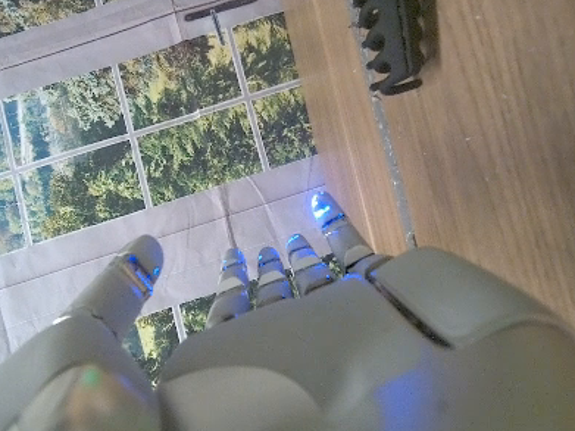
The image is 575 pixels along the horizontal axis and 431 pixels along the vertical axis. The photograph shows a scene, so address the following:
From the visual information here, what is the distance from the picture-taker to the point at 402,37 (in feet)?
0.576

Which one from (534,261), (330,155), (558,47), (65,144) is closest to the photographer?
(558,47)

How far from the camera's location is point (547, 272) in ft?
0.491

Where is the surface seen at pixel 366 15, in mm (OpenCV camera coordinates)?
(43, -102, 188)

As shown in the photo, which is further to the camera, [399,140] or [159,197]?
[159,197]

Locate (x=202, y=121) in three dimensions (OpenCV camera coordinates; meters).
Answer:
(-0.138, -0.138, 0.518)

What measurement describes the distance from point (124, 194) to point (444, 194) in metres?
0.455

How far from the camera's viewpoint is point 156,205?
1.642ft

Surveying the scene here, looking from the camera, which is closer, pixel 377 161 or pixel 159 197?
pixel 377 161

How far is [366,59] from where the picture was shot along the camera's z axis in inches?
10.66

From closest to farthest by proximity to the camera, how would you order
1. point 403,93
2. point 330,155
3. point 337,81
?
point 403,93 < point 337,81 < point 330,155

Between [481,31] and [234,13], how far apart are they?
0.475 metres

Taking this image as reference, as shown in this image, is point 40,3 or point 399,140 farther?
point 40,3

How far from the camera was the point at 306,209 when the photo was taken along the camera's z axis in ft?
1.719

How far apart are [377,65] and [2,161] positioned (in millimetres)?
583

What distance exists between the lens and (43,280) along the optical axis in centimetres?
47.5

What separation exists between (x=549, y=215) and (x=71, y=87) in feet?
2.010

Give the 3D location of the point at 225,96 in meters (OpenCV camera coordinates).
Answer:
(-0.101, -0.176, 0.524)

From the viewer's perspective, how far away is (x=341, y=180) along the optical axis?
424mm

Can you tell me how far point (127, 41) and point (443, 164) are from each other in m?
0.527

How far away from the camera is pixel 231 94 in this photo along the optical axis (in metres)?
0.525

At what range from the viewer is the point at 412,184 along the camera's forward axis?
0.247 metres

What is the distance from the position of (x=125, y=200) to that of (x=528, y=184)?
0.499 metres
